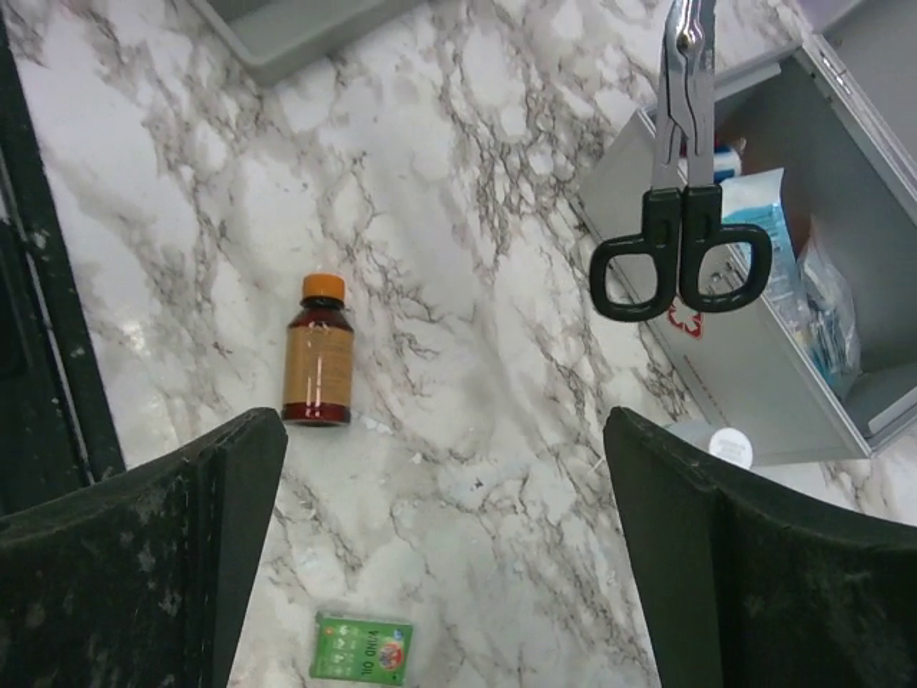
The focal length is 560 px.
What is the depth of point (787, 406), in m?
0.356
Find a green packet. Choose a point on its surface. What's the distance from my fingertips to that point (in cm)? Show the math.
Where the fingertips would meet: at (440, 422), depth ≈ 14.9 cm
Green packet: at (354, 651), depth ≈ 33.4 cm
Forward = object depth − fingertip depth = 33.4 − 14.9 = 18.5 cm
Right of the fingertips ≈ -5.9 cm
Down from the fingertips ≈ 16.2 cm
Distance = √(forward² + right² + down²) = √(18.5² + (-5.9)² + 16.2²) = 25.3 cm
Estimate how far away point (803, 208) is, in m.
0.449
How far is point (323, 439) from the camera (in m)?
0.382
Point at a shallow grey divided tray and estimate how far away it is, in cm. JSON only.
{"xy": [275, 36], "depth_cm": 45.3}
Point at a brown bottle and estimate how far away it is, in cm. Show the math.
Location: (320, 333)
Edge pixels: (315, 425), (321, 274)
Size in the image = √((321 − 315)² + (425 − 274)²) = 151 px
Physical size ≈ 10.0 cm
Distance = focal length × physical size ÷ size in the image = 560 × 10.0 ÷ 151 = 37.1 cm
